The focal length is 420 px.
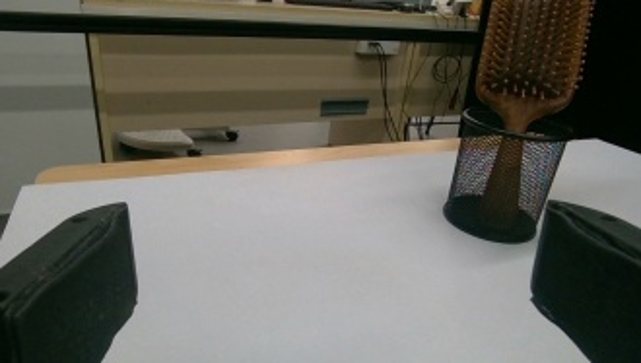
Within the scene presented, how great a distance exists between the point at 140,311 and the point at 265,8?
4.216 feet

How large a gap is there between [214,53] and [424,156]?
1024 millimetres

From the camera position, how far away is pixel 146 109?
4.481ft

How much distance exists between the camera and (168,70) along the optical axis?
1.339 m

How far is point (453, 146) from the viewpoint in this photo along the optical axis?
0.676 m

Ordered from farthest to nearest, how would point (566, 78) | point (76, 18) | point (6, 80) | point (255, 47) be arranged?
point (255, 47) > point (6, 80) > point (76, 18) > point (566, 78)

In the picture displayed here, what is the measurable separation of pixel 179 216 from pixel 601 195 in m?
0.463

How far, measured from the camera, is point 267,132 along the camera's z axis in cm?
241.1

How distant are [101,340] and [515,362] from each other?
0.811ft

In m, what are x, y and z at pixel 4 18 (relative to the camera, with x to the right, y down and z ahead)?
(-0.672, -0.348, 0.850)

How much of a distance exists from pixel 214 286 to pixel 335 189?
19.5 centimetres

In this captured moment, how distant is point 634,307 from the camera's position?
0.072 metres

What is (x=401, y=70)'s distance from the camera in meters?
1.704

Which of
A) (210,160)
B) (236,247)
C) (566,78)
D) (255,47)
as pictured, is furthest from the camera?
(255,47)

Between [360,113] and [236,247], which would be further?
[360,113]

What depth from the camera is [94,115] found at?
1265mm

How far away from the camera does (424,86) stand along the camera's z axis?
1784 mm

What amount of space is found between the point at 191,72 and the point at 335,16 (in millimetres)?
511

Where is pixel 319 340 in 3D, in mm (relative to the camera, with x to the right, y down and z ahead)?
(-1, 95, 249)

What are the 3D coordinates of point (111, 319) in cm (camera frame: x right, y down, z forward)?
(-4.1, 2.7, 7.8)

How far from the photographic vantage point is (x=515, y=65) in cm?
38.9

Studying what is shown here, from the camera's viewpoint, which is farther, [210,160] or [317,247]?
[210,160]

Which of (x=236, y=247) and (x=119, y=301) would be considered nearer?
(x=119, y=301)
